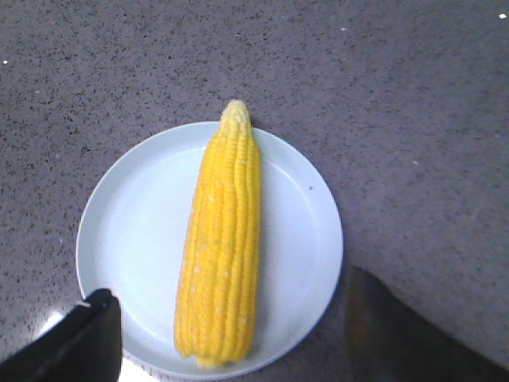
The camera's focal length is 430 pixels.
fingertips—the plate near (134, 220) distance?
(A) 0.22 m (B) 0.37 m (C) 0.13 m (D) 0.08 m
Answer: A
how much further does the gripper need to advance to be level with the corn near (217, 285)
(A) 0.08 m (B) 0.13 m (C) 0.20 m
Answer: B
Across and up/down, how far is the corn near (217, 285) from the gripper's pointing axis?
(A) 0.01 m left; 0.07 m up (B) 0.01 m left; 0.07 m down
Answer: B
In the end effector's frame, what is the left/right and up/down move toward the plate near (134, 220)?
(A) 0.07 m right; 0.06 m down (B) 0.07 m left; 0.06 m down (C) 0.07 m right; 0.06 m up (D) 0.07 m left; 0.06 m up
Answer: B
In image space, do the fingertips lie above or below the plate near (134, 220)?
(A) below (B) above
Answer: A
